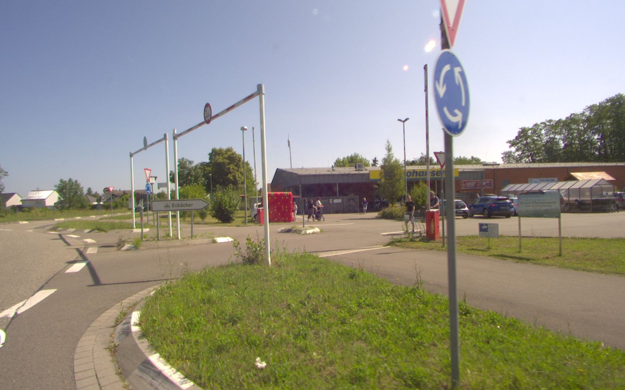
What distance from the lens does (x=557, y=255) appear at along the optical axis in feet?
29.5

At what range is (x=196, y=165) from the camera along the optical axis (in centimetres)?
5863

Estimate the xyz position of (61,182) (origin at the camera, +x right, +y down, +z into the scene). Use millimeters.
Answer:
(-42928, -1967, 57167)

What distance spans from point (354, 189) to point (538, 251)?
122 feet

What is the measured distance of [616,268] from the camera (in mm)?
7525

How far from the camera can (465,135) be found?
97.0 inches

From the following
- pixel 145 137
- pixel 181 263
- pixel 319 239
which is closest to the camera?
pixel 181 263

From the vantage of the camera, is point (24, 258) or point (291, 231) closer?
point (24, 258)

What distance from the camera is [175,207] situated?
12114 millimetres

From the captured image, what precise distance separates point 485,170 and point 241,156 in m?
42.6

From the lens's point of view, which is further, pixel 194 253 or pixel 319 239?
pixel 319 239

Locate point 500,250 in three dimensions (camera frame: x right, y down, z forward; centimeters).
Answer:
(558, 160, 1020)

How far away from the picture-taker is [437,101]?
2396 mm

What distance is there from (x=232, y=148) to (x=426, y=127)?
59.2 m

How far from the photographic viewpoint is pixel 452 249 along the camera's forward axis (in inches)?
399

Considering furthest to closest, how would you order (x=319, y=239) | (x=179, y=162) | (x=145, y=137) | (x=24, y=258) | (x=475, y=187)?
(x=179, y=162)
(x=475, y=187)
(x=145, y=137)
(x=319, y=239)
(x=24, y=258)

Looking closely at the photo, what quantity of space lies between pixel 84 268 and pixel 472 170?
4522cm

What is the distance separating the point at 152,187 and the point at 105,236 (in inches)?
191

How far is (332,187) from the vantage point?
152 ft

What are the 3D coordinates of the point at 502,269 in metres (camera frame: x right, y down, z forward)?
(4.10, 1.55, 7.41)

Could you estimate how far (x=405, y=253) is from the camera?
9.65 m

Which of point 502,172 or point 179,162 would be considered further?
point 179,162

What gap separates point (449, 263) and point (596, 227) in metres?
11.9
